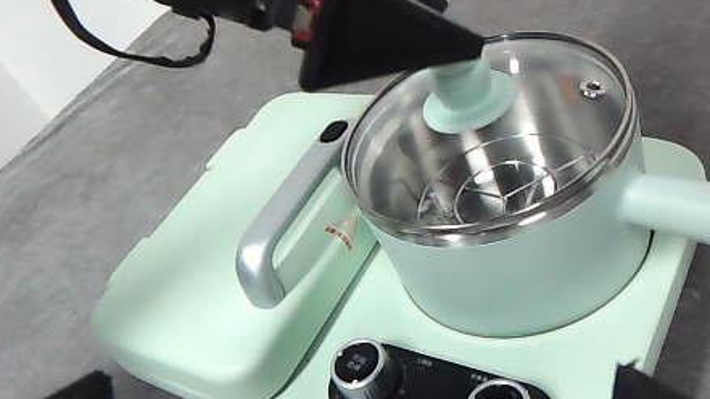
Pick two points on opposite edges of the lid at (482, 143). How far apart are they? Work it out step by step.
True size ≈ 14.9 cm
Edges: (358, 198), (627, 81)
Apparent size = √((627 − 358)² + (198 − 81)²) = 293 px
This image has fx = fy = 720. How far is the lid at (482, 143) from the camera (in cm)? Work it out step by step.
Depth = focal length × true size ÷ apparent size = 720 × 14.9 ÷ 293 = 36.6 cm
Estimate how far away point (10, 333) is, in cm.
67.3
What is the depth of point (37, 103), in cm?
155.2
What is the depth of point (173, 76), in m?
0.930
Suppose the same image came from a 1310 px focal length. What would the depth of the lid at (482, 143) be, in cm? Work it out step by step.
Depth = focal length × true size ÷ apparent size = 1310 × 14.9 ÷ 293 = 66.6 cm
